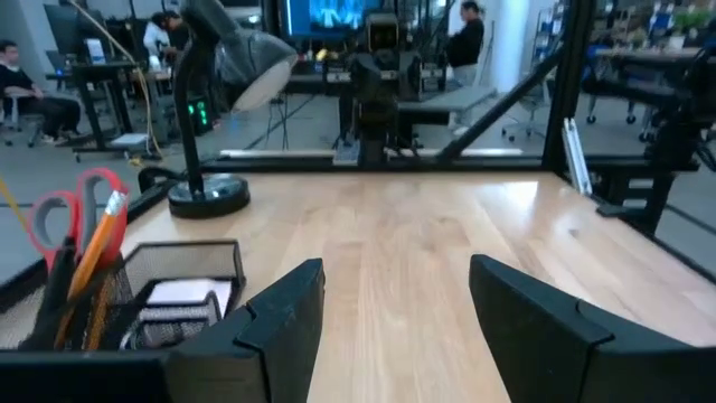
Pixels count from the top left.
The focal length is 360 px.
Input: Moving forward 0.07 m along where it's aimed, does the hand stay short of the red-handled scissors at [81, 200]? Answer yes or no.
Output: Yes
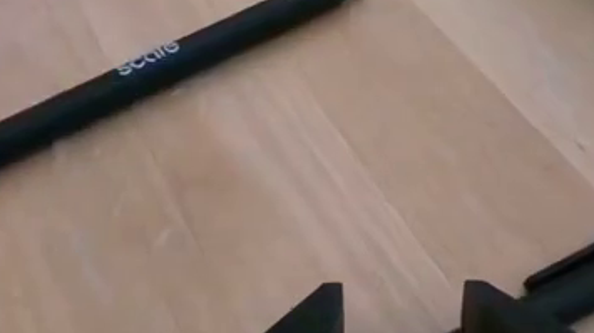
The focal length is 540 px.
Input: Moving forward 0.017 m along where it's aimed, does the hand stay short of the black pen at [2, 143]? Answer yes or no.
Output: Yes
